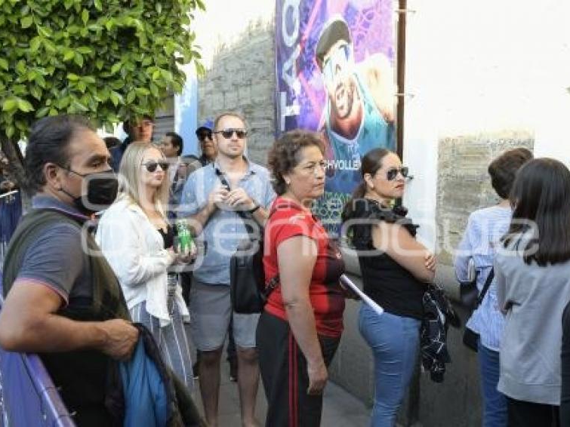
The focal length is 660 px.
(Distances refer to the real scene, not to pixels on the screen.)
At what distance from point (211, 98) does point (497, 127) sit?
20.7 feet

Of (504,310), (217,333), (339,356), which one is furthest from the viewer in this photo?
(339,356)

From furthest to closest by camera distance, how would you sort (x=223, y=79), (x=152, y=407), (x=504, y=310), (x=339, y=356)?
(x=223, y=79) → (x=339, y=356) → (x=504, y=310) → (x=152, y=407)

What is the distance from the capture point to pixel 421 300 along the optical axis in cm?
345

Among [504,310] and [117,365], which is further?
[504,310]

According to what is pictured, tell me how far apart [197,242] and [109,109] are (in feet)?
3.40

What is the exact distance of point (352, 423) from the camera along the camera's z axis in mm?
4857

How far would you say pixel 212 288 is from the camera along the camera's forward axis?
175 inches

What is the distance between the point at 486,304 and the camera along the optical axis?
11.2 ft

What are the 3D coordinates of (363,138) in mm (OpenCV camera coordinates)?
(654, -625, 5495)

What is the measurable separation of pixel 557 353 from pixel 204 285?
95.5 inches

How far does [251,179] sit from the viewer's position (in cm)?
455

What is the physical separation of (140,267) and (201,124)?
6690mm

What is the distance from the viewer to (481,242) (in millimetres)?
3435

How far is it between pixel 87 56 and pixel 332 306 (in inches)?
89.0

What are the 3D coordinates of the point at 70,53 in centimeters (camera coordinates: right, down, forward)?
(-127, -94, 392)

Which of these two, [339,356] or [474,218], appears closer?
[474,218]

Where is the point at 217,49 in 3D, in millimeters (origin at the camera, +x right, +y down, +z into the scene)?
(-978, -2392, 9648)

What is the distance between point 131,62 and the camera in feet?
14.0

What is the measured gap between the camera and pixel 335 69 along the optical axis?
5.96 metres

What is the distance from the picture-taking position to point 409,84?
16.2 feet

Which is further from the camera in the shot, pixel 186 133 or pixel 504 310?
pixel 186 133

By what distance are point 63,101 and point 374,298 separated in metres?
2.18
